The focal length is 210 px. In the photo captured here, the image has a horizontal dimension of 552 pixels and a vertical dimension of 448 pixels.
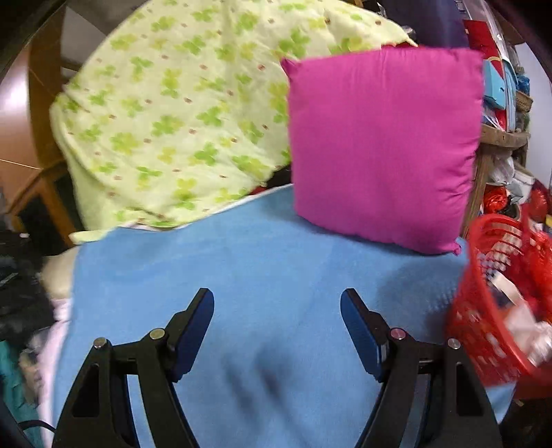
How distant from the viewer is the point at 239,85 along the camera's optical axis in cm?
62.3

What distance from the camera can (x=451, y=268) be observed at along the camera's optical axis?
11.34 inches

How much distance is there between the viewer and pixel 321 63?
0.987 feet

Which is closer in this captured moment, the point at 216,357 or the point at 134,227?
the point at 216,357

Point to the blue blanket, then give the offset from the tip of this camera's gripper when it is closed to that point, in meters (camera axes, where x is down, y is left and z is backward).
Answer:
(269, 275), offset (0.037, 0.010, -0.246)

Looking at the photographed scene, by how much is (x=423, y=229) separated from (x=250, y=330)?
0.32 metres

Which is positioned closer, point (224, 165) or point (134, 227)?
point (134, 227)

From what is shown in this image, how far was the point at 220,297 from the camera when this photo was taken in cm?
35.7

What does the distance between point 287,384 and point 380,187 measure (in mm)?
314

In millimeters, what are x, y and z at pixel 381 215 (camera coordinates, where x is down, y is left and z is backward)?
(-33, -177, -322)

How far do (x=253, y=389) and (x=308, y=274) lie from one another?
0.21 m

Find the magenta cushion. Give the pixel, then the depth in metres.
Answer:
(383, 144), 0.267 metres

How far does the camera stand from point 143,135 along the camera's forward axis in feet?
2.22

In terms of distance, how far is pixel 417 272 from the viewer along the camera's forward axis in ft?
1.01

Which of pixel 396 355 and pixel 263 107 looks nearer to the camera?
pixel 396 355

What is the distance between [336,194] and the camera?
1.202 ft

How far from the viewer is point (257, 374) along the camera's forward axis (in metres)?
0.23

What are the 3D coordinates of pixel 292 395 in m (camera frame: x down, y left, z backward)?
(0.194, -0.020, -0.203)

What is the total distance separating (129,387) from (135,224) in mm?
494
